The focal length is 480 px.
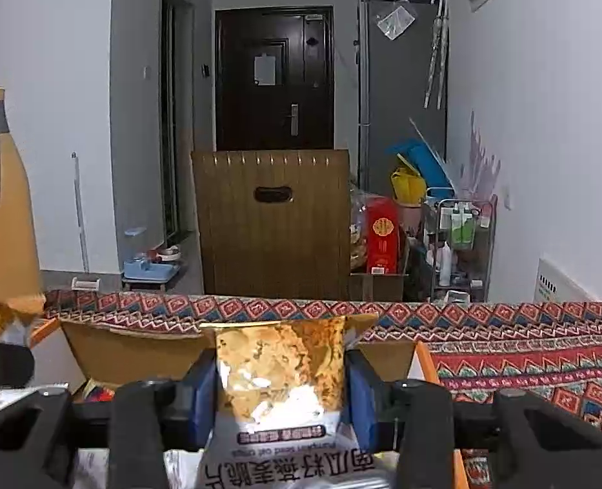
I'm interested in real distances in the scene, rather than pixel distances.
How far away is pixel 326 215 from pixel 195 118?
3401 millimetres

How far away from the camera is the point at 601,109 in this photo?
101.7 centimetres

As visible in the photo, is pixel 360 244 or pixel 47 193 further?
pixel 47 193

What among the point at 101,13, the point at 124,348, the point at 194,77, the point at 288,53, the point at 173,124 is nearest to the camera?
the point at 124,348

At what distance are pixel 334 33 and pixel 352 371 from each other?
4807 mm

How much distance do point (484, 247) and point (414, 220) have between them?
1.703 feet

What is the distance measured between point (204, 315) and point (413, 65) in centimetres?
267.0

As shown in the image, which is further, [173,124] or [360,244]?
[173,124]

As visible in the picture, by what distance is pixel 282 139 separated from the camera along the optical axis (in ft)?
15.686

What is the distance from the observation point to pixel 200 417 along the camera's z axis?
97 mm

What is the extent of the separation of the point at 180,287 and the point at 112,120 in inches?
43.01

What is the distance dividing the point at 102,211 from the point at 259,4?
113.19 inches

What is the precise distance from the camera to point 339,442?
11.6 centimetres

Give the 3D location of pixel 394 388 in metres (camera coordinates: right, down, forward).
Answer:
(0.020, 0.031, 0.098)

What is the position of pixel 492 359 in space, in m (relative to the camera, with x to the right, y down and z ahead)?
(0.206, 0.123, 0.478)

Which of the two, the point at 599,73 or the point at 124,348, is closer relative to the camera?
the point at 124,348

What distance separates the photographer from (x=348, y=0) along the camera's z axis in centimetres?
431.2

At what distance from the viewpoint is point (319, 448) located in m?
0.116

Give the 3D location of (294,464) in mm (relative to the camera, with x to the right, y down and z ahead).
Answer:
(-1, 56, 115)

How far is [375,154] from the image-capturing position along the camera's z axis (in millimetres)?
2974

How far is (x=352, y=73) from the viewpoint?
4527mm

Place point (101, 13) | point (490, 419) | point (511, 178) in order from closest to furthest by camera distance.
point (490, 419) → point (511, 178) → point (101, 13)

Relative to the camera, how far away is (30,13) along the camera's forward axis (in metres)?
2.404
